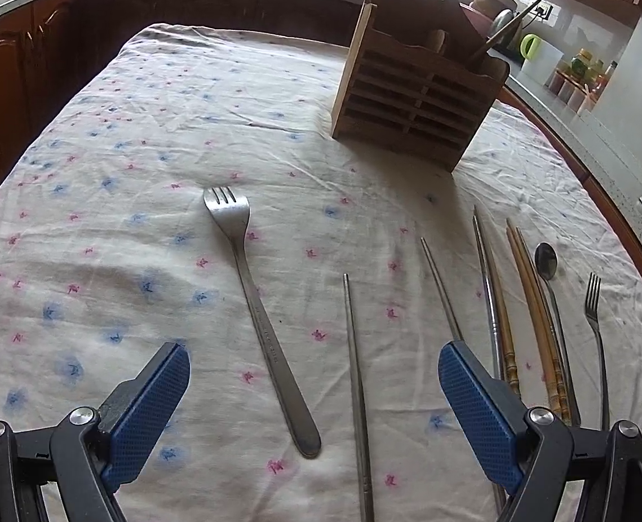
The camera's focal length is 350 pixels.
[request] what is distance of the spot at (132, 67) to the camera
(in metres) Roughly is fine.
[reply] 0.34
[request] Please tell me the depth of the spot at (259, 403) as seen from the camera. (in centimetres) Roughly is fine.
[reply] 16
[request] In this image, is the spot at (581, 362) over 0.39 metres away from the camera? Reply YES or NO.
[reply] NO
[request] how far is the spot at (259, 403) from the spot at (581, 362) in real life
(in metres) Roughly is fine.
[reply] 0.27
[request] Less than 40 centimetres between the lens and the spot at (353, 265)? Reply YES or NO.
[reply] YES
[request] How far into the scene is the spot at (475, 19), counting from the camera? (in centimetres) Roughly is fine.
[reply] 125
